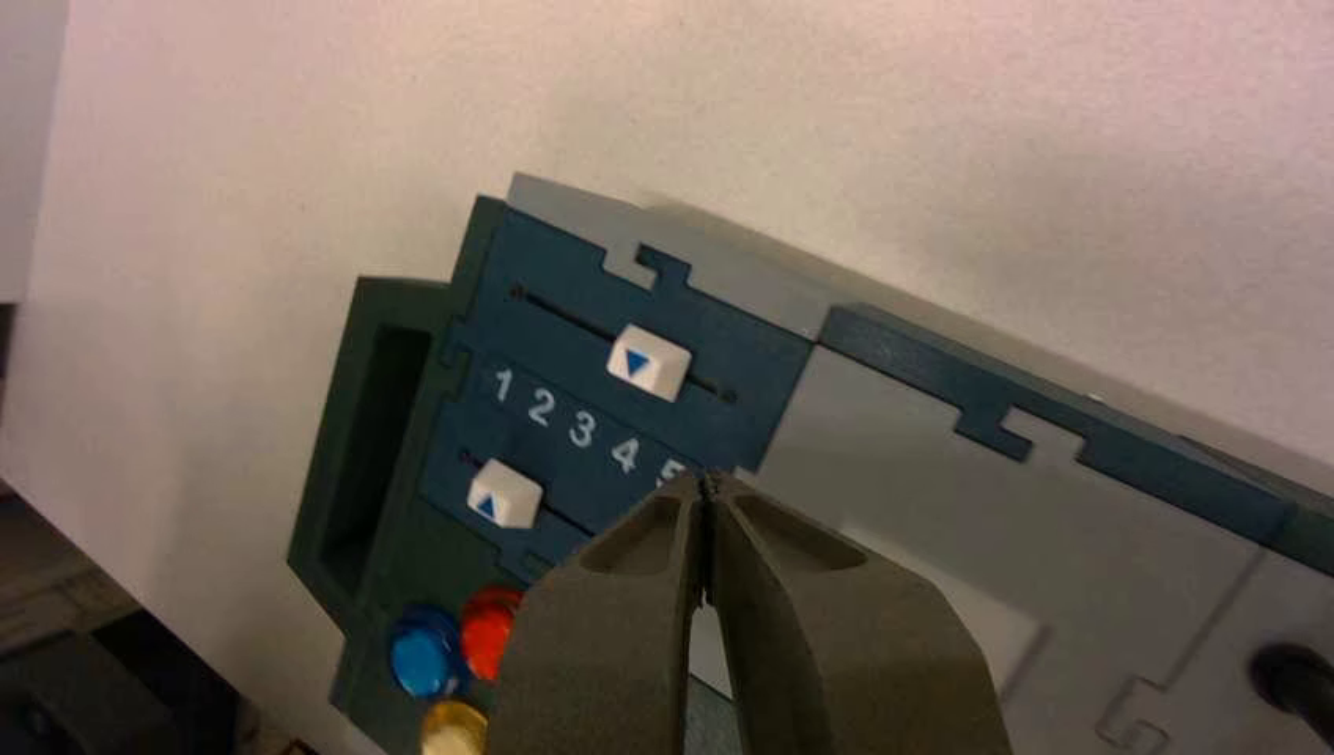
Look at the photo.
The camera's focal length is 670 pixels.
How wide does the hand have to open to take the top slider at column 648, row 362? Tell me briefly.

Roughly 20 mm.

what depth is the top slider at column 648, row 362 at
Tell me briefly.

Around 167 mm.

